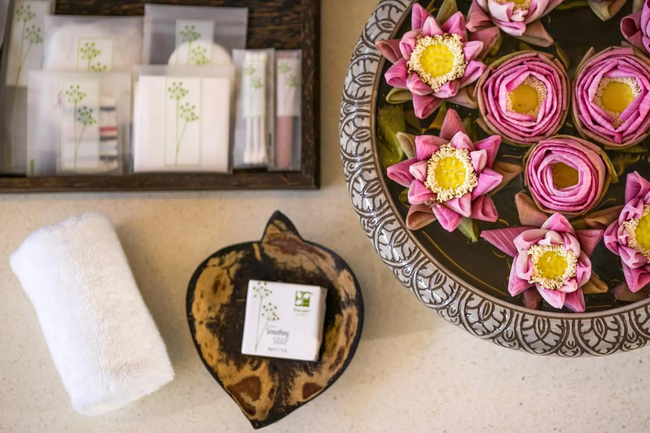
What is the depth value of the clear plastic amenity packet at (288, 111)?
approximately 44.6 centimetres
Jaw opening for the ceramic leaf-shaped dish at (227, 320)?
approximately 12.0 centimetres
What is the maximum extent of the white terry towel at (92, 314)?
approximately 12.8 centimetres
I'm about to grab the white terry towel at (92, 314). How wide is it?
approximately 6.8 centimetres
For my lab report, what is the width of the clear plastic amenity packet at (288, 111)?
approximately 1.8 centimetres
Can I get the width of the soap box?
approximately 5.4 centimetres
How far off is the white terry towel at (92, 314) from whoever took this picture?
approximately 40.5 centimetres
